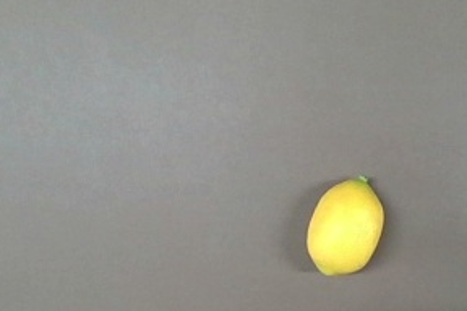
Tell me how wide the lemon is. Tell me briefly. roughly 0.062 m
